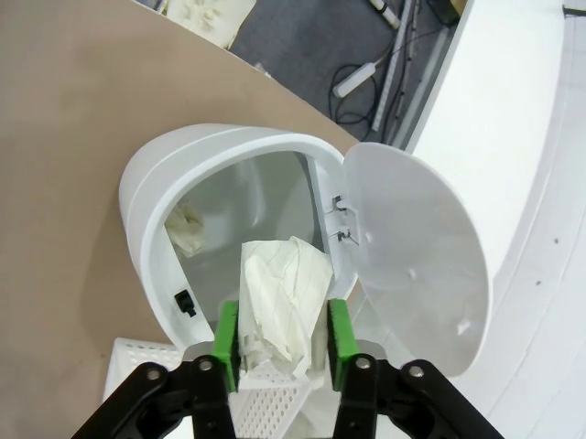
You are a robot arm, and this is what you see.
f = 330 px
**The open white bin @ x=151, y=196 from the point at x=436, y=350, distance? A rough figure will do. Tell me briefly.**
approx 6 in

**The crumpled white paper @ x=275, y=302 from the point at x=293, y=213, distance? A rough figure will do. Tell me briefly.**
approx 6 in

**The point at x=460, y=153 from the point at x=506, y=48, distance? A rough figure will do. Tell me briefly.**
approx 11 in

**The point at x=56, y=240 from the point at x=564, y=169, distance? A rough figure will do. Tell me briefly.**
approx 60 in

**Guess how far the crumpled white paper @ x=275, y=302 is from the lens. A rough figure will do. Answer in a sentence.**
I'd say 5 in.

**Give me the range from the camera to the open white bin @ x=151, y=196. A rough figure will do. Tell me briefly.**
Estimated at 6 in.

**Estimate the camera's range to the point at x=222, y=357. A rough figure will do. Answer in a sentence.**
The camera is 4 in from the point at x=222, y=357.

